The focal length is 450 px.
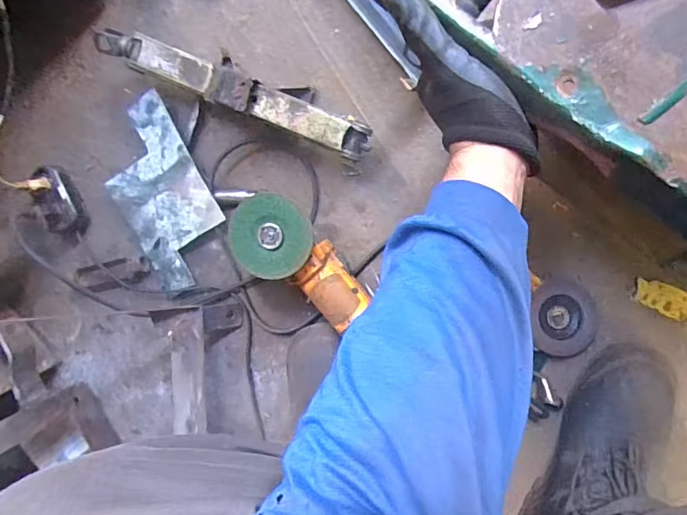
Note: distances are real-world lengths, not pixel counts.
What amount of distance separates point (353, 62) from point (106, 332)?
1.726 ft

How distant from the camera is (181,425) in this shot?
595 mm

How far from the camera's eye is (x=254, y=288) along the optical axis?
0.63 meters

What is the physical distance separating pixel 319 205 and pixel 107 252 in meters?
0.33

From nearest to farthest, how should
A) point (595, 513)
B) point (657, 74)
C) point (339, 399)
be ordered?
point (339, 399) < point (657, 74) < point (595, 513)

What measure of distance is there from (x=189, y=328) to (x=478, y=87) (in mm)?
471

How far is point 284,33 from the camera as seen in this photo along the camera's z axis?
1.928 ft

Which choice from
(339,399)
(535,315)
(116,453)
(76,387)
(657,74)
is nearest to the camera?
(339,399)

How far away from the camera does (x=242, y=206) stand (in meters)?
0.52

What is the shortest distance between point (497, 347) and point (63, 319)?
697mm

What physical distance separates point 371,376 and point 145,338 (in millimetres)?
546

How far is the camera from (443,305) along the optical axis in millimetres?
249

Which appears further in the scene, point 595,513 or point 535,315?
point 535,315

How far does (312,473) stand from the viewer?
8.31 inches

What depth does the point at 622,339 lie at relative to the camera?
1.765 feet

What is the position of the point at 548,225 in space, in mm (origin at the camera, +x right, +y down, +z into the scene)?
(259, -40, 548)

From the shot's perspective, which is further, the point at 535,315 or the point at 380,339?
the point at 535,315

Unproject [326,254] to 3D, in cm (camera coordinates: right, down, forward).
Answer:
(-2.0, -0.4, 54.3)

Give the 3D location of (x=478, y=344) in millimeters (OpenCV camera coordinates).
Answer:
(74, 47, 240)

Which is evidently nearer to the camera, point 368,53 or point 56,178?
point 368,53

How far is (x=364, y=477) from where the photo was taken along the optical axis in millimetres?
201

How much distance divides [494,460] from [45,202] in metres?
0.66

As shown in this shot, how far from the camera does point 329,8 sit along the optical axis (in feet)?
1.88
